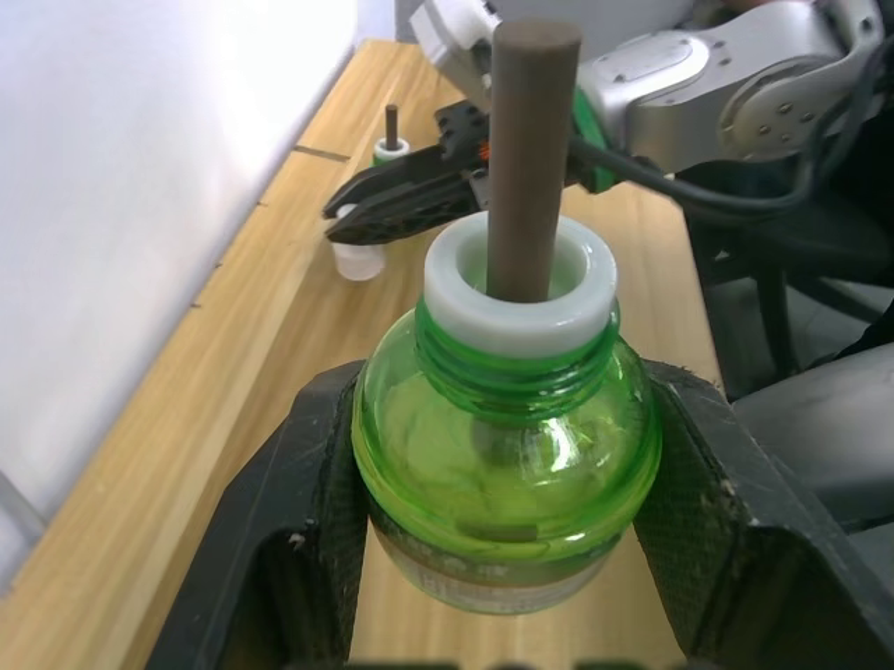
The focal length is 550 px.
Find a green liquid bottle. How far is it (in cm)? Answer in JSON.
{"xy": [507, 438], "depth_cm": 6.5}
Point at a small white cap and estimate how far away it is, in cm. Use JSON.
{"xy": [553, 327], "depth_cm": 5.6}
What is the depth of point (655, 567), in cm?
7.8
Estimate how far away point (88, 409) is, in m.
0.247
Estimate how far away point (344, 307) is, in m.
0.310
